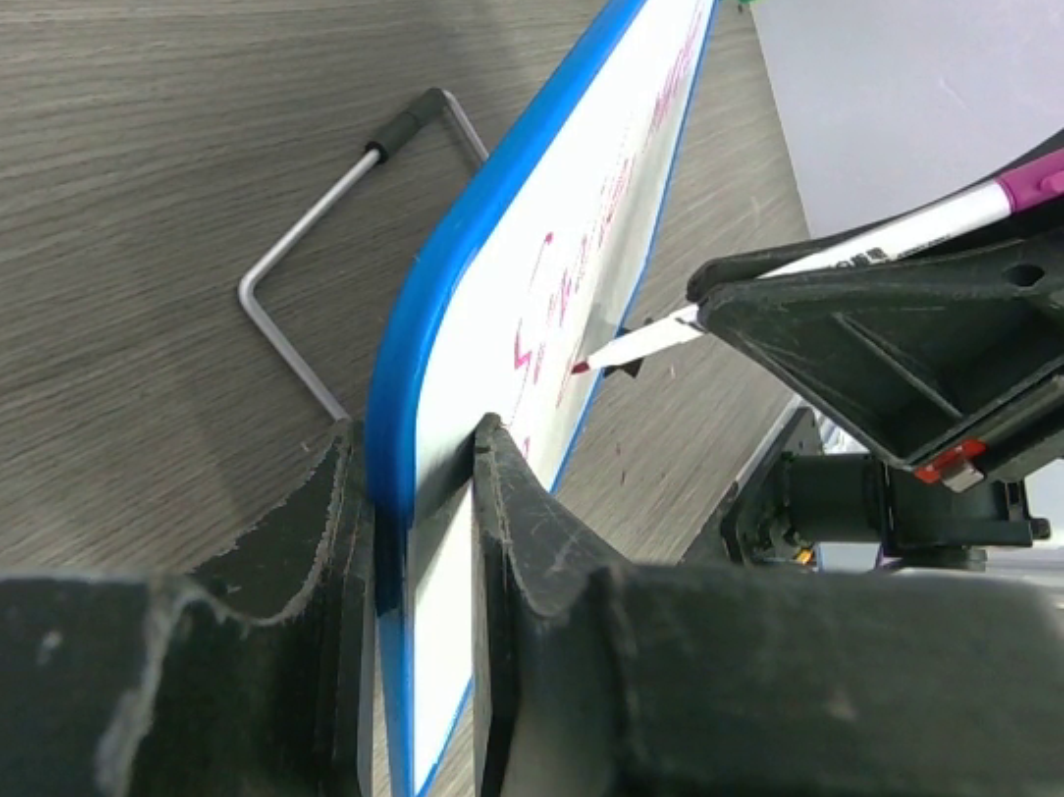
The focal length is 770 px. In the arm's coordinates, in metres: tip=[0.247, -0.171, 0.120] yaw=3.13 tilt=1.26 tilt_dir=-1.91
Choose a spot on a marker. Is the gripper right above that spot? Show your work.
Marker: pixel (1035, 183)
Where the gripper would land: (157, 475)
Error right in the image ≈ 0.143 m
Error up in the image ≈ 0.073 m
Image right, in the arm's axes = (cos(yaw), sin(yaw)) = (cos(3.13), sin(3.13)) = (-1.000, 0.012)
Image up, in the arm's axes = (-sin(yaw), cos(yaw)) = (-0.012, -1.000)
Move = error right × image right + error up × image up = 0.143 × (-1.000, 0.012) + 0.073 × (-0.012, -1.000) = (-0.144, -0.071) m
Goal = tip + move = (0.247, -0.171) + (-0.144, -0.071) = (0.103, -0.242) m
Distance to move = √((-0.144)² + (-0.071)²) = 0.161 m
Lined up (within 0.02 m)? 0.161 ≥ 0.02, so no
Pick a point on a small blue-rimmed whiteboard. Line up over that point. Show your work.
Small blue-rimmed whiteboard: pixel (525, 277)
Where the gripper would land: (157, 475)
Error right in the image ≈ 0.002 m
Error up in the image ≈ 0.027 m
Image right, in the arm's axes = (cos(yaw), sin(yaw)) = (cos(3.13), sin(3.13)) = (-1.000, 0.012)
Image up, in the arm's axes = (-sin(yaw), cos(yaw)) = (-0.012, -1.000)
Move = error right × image right + error up × image up = 0.002 × (-1.000, 0.012) + 0.027 × (-0.012, -1.000) = (-0.002, -0.027) m
Goal = tip + move = (0.247, -0.171) + (-0.002, -0.027) = (0.245, -0.198) m
Distance to move = √((-0.002)² + (-0.027)²) = 0.027 m
Lined up to begin with (within 0.02 m)? 0.027 ≥ 0.02, so no
